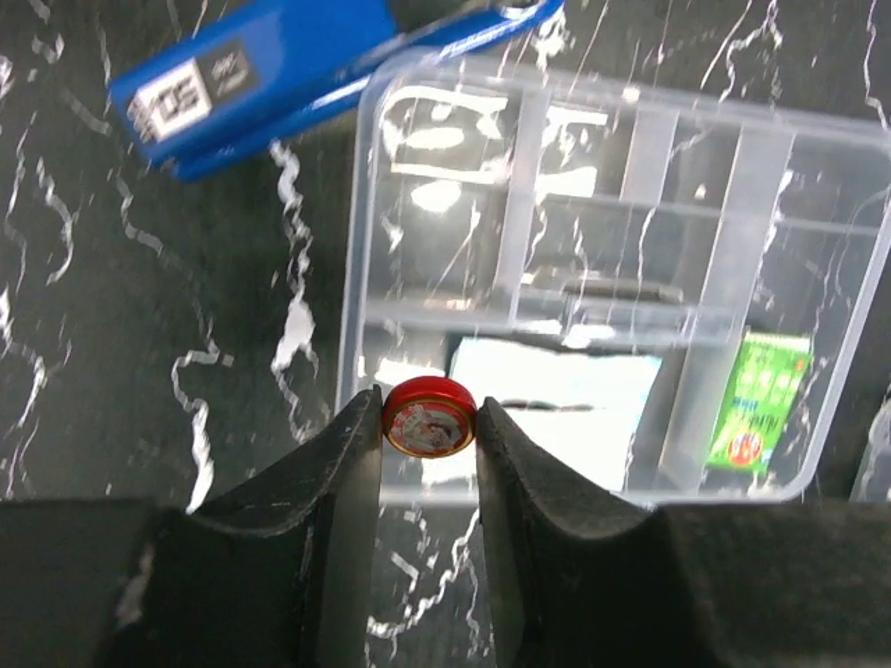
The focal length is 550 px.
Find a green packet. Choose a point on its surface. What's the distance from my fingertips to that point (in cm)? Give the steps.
Where the fingertips would meet: at (428, 407), depth ≈ 14.9 cm
Green packet: at (771, 365), depth ≈ 21.5 cm
Forward = object depth − fingertip depth = 21.5 − 14.9 = 6.6 cm
Right of the fingertips ≈ 13.6 cm
Down from the fingertips ≈ -0.8 cm
Straight-line distance = √(forward² + right² + down²) = √(6.6² + 13.6² + (-0.8)²) = 15.1 cm
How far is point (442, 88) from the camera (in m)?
0.191
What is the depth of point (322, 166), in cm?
19.3
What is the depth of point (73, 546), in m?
0.032
